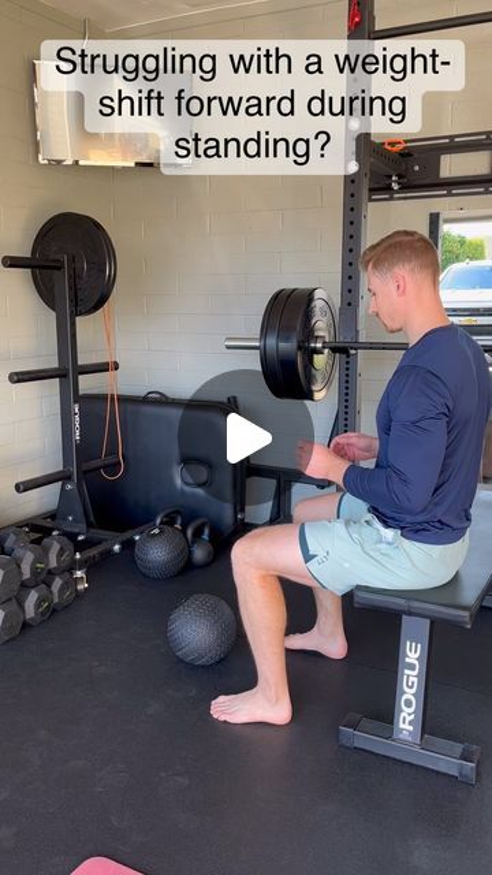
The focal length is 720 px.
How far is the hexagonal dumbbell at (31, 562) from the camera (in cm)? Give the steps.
Edges: (21, 544), (37, 584)
Real size ≈ 14.9 cm
Apparent size = √((37 - 21)² + (584 - 544)²) = 43 px
Depth = focal length · real size / apparent size = 720 · 14.9 / 43 = 249.5 cm
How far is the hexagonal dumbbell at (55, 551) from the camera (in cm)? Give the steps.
Edges: (56, 534), (56, 573)
Real size ≈ 14.5 cm
Apparent size = 573 - 534 = 39 px
Depth = focal length · real size / apparent size = 720 · 14.5 / 39 = 267.7 cm
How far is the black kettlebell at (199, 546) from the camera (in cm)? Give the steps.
Edges: (196, 519), (203, 567)
Real size ≈ 20.0 cm
Apparent size = √((203 - 196)² + (567 - 519)²) = 49 px
Depth = focal length · real size / apparent size = 720 · 20.0 / 49 = 293.9 cm
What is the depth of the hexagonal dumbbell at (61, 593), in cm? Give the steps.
Edges: (53, 574), (63, 609)
Real size ≈ 13.1 cm
Apparent size = √((63 - 53)² + (609 - 574)²) = 36 px
Depth = focal length · real size / apparent size = 720 · 13.1 / 36 = 262.0 cm
